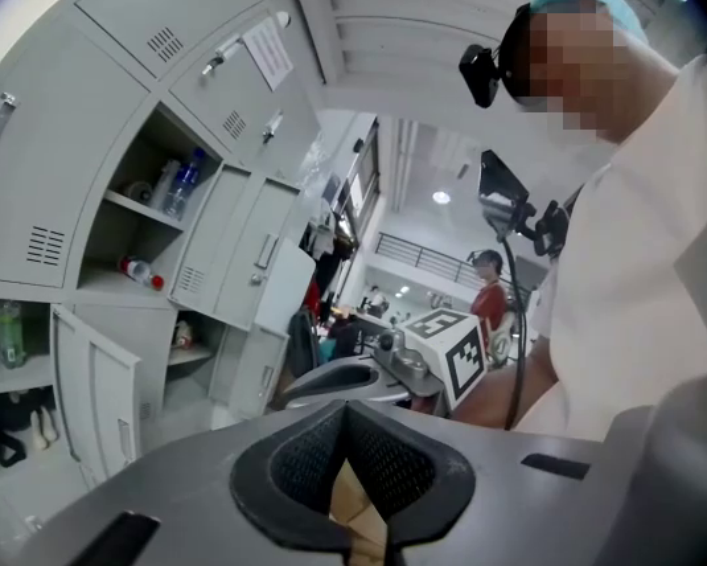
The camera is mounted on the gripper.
What's the camera's distance to the spot at (464, 192), in inches?
approximately 191.7 in
What's the camera's distance to the spot at (226, 130), in inches?
approximately 16.9 in
What's the camera's distance to the spot at (295, 202), in inches?
approximately 20.7 in
What's the camera's distance to the spot at (186, 384), in inches?
approximately 26.1 in
